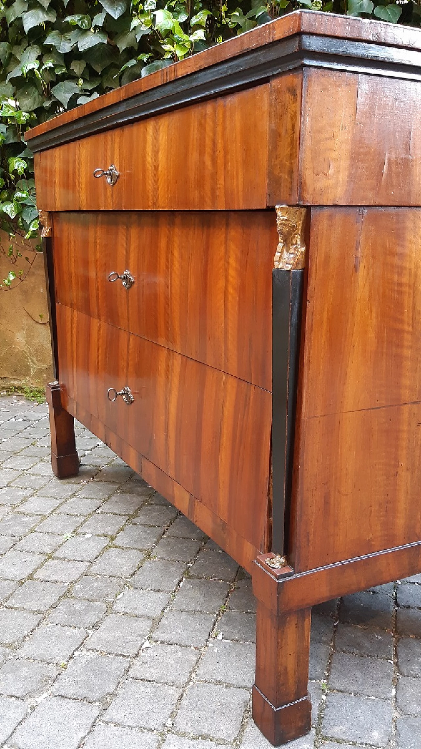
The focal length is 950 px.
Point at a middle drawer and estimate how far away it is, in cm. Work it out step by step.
Position in the image: (177, 280)
Edges: (53, 235), (271, 314)
Size in the image = sqrt((271 - 53)**2 + (314 - 235)**2) = 232 px
Real size ~ 41.0 cm
Depth = focal length * real size / size in the image = 950 * 41.0 / 232 = 167.9 cm
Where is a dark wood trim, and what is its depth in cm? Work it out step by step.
Position in the image: (283, 392)
Edges: (281, 553), (287, 270)
Size in the image = sqrt((287 - 281)**2 + (553 - 270)**2) = 283 px
Real size ~ 42.5 cm
Depth = focal length * real size / size in the image = 950 * 42.5 / 283 = 142.7 cm
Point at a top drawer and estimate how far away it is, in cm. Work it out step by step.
Position in the image: (165, 160)
Edges: (37, 187), (266, 142)
Size in the image = sqrt((266 - 37)**2 + (187 - 142)**2) = 233 px
Real size ~ 39.9 cm
Depth = focal length * real size / size in the image = 950 * 39.9 / 233 = 162.7 cm
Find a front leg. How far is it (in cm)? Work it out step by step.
Position in the image: (61, 435)
Edges: (53, 382), (67, 477)
Size in the image = sqrt((67 - 53)**2 + (477 - 382)**2) = 96 px
Real size ~ 25.8 cm
Depth = focal length * real size / size in the image = 950 * 25.8 / 96 = 255.3 cm
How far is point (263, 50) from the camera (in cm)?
135.7
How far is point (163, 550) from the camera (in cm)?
211.1
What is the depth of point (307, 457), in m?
1.444
